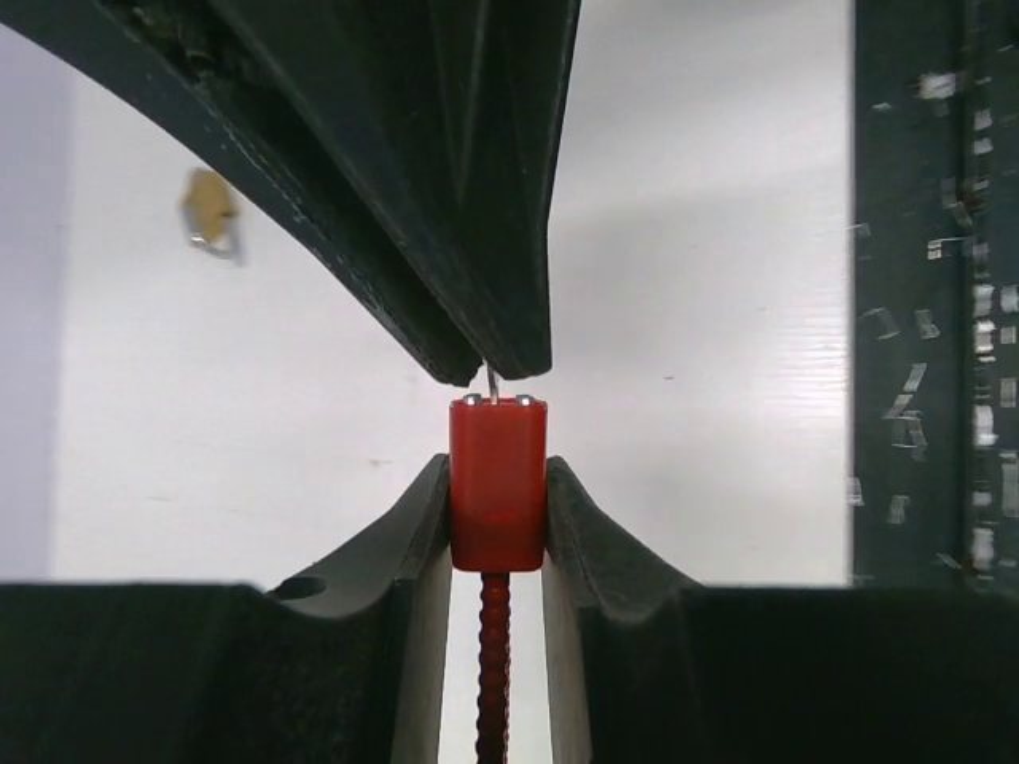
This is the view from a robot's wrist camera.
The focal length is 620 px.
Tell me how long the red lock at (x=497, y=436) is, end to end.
Around 31 mm long.

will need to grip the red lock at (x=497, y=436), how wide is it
Somewhere near 17 mm.

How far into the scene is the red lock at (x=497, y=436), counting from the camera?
Its depth is about 110 mm.

